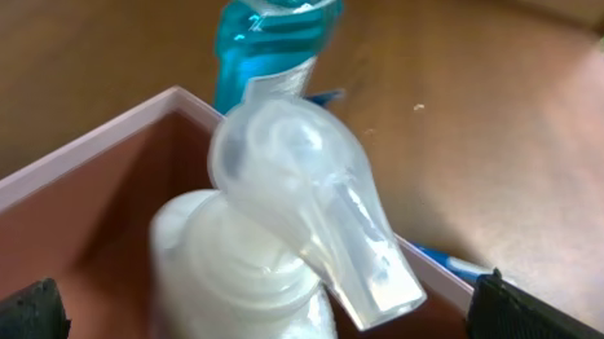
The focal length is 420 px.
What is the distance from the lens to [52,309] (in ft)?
0.286

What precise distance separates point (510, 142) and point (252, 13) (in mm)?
325

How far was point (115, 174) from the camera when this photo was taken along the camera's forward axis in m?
0.200

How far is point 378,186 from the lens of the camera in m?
0.335

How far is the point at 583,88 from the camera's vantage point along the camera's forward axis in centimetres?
55.4

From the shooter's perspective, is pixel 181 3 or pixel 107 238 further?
pixel 181 3

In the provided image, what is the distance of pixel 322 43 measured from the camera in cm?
25.1

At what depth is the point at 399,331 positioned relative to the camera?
21.2 centimetres

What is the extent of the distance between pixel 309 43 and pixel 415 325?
0.505ft

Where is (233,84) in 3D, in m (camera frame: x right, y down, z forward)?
(-0.038, -0.047, 0.228)

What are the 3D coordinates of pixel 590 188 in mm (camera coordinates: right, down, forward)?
(267, 17, 409)

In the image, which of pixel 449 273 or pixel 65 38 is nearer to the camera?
pixel 449 273

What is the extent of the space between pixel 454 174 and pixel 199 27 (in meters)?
0.282

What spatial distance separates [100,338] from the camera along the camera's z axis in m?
0.207

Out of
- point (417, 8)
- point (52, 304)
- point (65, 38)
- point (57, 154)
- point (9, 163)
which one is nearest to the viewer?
point (52, 304)

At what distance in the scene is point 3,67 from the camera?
308mm

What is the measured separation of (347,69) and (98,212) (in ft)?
0.989

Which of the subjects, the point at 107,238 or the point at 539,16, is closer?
the point at 107,238

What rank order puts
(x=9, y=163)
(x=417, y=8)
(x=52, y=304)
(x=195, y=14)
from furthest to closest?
(x=417, y=8), (x=195, y=14), (x=9, y=163), (x=52, y=304)

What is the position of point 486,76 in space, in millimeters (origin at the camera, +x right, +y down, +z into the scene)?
(216, -109, 505)

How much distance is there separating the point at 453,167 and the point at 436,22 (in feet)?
0.934

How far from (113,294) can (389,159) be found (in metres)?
0.236

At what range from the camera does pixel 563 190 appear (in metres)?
0.397
